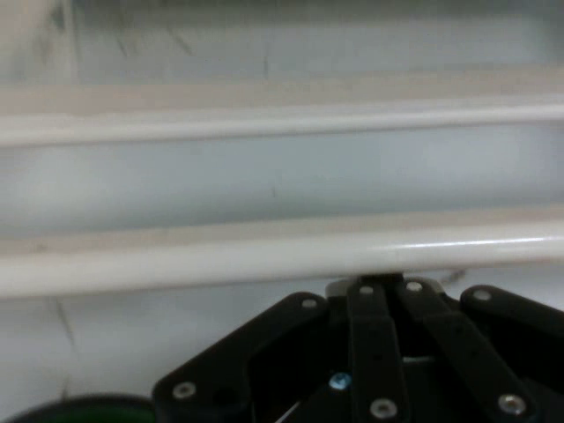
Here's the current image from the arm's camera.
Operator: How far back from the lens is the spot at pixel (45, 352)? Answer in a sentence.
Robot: From where the picture was taken, the spot at pixel (45, 352) is about 26.6 centimetres away.
